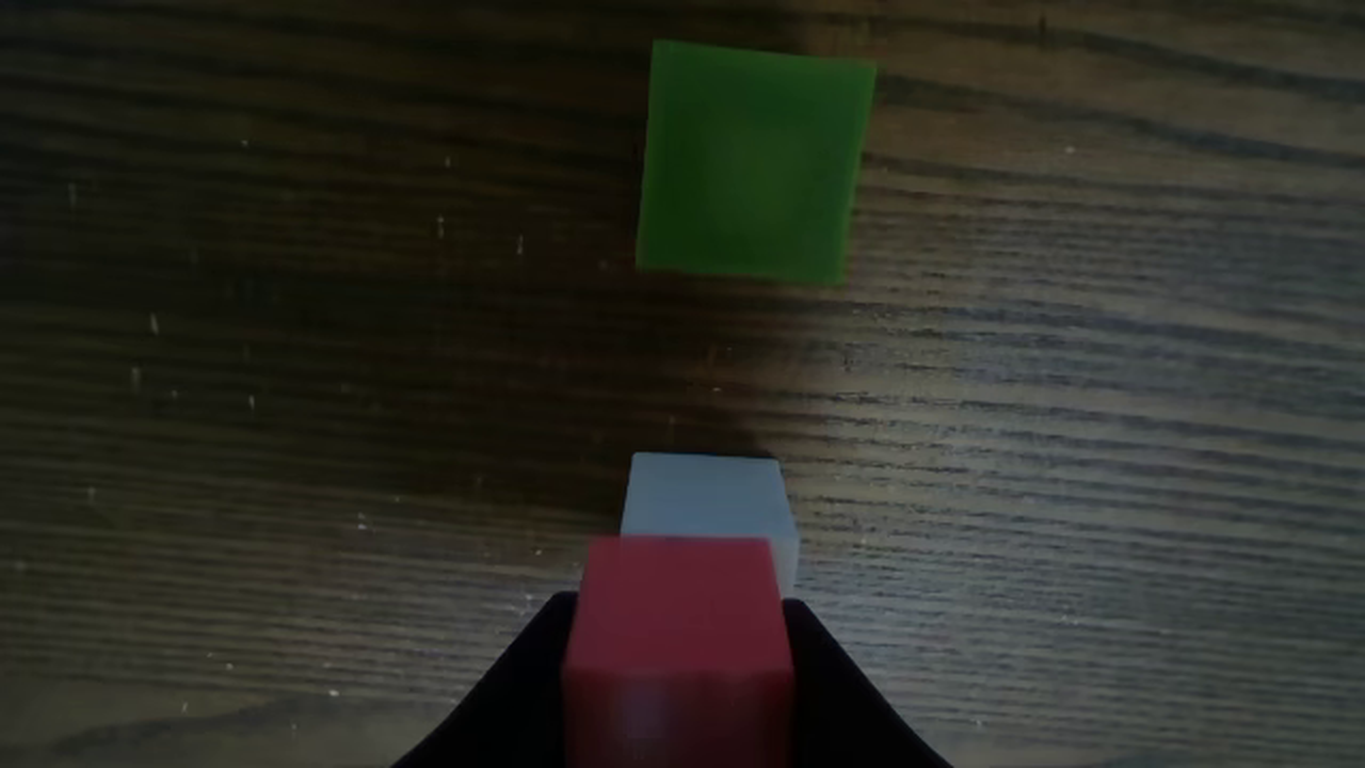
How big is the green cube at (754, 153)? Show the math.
Actual size ≈ 2.5 cm
Edge pixels: (744, 273), (764, 54)
Apparent size = sqrt((764 - 744)^2 + (273 - 54)^2) = 220 px
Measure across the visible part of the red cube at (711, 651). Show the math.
Actual size ≈ 2.5 cm
Edge pixels: (568, 651), (790, 651)
Apparent size = 790 - 568 = 222 px
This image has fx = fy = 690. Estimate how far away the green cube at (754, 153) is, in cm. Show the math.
Depth = focal length * actual size / apparent size = 690 * 2.5 / 220 = 7.8 cm
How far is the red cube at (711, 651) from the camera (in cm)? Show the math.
Depth = focal length * actual size / apparent size = 690 * 2.5 / 222 = 7.8 cm
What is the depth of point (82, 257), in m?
0.114
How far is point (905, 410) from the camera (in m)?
0.119
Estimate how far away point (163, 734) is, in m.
0.146
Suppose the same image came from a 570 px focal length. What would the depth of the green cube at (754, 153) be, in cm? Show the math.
Depth = focal length * actual size / apparent size = 570 * 2.5 / 220 = 6.5 cm
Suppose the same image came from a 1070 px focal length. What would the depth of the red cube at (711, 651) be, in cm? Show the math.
Depth = focal length * actual size / apparent size = 1070 * 2.5 / 222 = 12.0 cm
